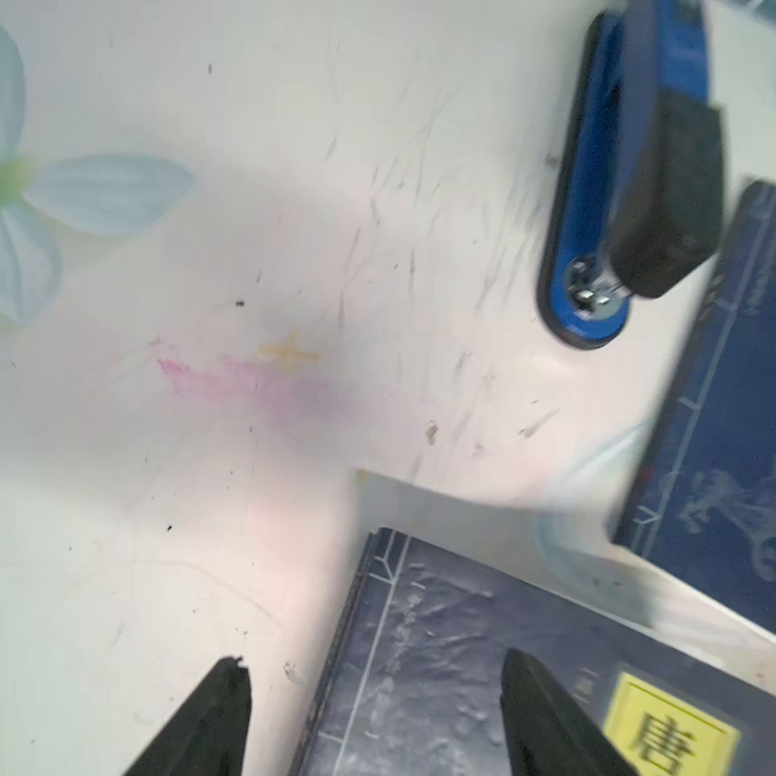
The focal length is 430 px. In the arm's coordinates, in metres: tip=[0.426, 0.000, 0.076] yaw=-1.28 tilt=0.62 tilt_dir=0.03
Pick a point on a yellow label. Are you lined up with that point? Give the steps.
Yellow label: pixel (671, 739)
Going straight down, the gripper lands at: (342, 581)
Error right in the picture ≈ 0.096 m
Error up in the picture ≈ -0.038 m
Picture right, in the arm's axes = (cos(yaw), sin(yaw)) = (cos(-1.28), sin(-1.28)) = (0.287, -0.958)
Picture up, in the arm's axes = (-sin(yaw), cos(yaw)) = (0.958, 0.287)
Move = error right · picture right + error up · picture up = 0.096 · (0.287, -0.958) + (-0.038) · (0.958, 0.287) = (-0.009, -0.103) m
Target = tip + move = (0.426, 0.000) + (-0.009, -0.103) = (0.417, -0.103) m
Length of the move = √((-0.009)² + (-0.103)²) = 0.103 m
Lined up (within 0.02 m)? 0.103 ≥ 0.02, so no
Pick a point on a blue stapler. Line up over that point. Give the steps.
Blue stapler: pixel (637, 205)
Going straight down, the gripper lands at: (342, 581)
Error right in the picture ≈ 0.097 m
Error up in the picture ≈ 0.123 m
Picture right, in the arm's axes = (cos(yaw), sin(yaw)) = (cos(-1.28), sin(-1.28)) = (0.287, -0.958)
Picture up, in the arm's axes = (-sin(yaw), cos(yaw)) = (0.958, 0.287)
Move = error right · picture right + error up · picture up = 0.097 · (0.287, -0.958) + 0.123 · (0.958, 0.287) = (0.146, -0.058) m
Target = tip + move = (0.426, 0.000) + (0.146, -0.058) = (0.572, -0.058) m
Length of the move = √(0.146² + (-0.058)²) = 0.157 m
Lined up already (within 0.02 m)? 0.157 ≥ 0.02, so no
